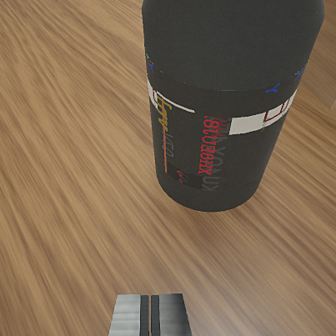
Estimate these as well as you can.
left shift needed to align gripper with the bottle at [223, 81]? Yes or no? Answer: no
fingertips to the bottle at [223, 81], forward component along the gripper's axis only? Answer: about 0.9 cm
